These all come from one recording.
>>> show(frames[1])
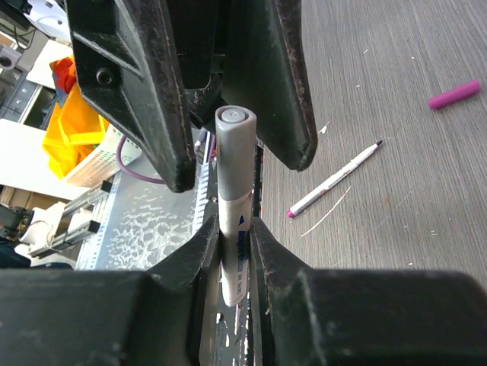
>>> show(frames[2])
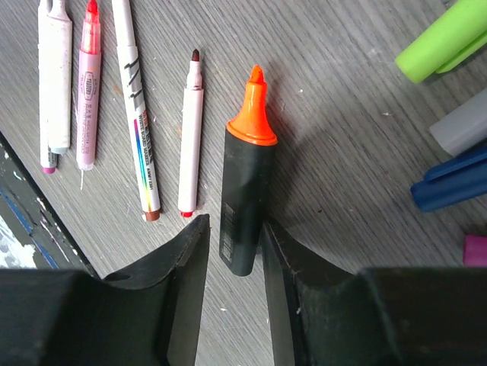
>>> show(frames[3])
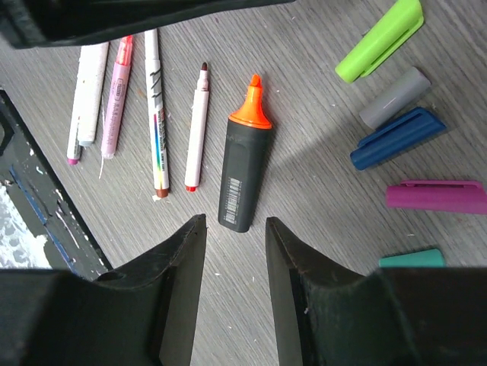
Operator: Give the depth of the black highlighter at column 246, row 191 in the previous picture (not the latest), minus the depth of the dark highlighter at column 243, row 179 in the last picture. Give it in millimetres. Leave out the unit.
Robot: -55
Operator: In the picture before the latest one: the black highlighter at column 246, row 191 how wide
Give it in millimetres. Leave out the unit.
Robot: 22
